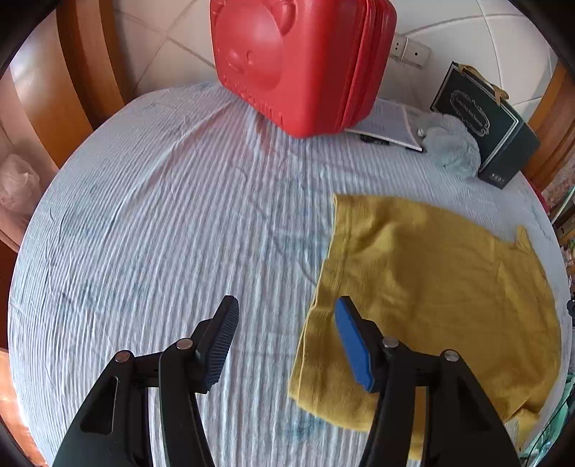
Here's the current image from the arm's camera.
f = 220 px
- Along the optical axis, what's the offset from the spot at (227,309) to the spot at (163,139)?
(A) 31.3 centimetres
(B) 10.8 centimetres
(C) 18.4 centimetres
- C
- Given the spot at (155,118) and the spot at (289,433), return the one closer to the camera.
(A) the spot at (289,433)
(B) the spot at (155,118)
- A
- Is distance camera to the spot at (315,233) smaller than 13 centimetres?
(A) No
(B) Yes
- A
